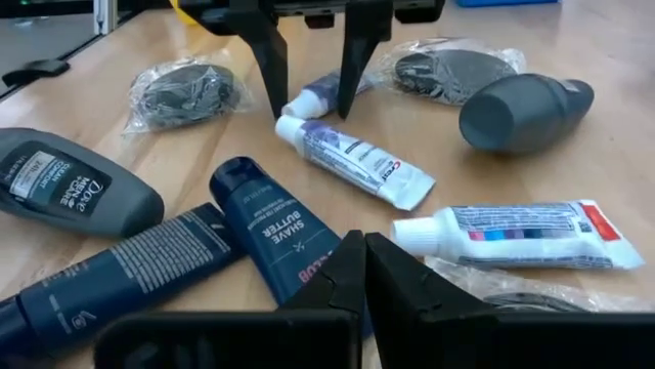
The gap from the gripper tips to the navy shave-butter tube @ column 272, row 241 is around 0.049 m.
